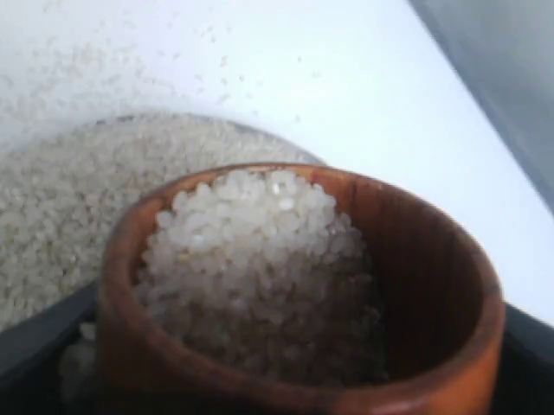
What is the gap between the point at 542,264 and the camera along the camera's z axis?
303 millimetres

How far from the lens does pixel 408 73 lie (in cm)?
34.0

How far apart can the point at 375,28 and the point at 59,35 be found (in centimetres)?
23.3

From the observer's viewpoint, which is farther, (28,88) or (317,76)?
(317,76)

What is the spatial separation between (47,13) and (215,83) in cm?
10.6

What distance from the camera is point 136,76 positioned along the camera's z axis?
259 millimetres

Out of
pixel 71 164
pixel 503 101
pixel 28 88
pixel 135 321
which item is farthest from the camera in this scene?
pixel 503 101

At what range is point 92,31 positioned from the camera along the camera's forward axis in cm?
26.2

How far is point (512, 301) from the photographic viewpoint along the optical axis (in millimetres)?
282

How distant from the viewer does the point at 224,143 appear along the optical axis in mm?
217

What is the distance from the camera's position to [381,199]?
11.4cm

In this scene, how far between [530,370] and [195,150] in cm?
16.7

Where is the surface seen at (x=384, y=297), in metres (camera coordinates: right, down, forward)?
(0.029, 0.029, 0.114)

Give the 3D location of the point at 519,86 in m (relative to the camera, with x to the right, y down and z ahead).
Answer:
(0.213, -0.091, 0.377)

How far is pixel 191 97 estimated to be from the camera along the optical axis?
26.6 centimetres

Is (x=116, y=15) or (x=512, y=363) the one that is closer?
(x=512, y=363)

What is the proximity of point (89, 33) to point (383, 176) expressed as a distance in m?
0.207
